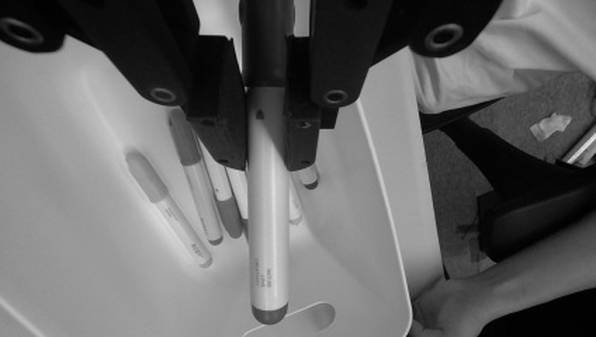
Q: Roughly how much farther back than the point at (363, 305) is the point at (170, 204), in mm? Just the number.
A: 37
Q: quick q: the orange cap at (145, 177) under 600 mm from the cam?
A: Yes
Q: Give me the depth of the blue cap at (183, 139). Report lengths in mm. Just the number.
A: 247
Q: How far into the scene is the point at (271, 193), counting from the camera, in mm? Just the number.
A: 99
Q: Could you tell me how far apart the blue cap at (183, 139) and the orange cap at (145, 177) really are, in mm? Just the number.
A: 48
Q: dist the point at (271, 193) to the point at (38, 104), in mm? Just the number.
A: 201
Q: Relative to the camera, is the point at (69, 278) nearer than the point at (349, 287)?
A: Yes
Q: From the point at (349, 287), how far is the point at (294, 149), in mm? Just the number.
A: 201
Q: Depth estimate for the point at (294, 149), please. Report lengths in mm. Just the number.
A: 89
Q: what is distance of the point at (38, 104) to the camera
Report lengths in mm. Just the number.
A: 202
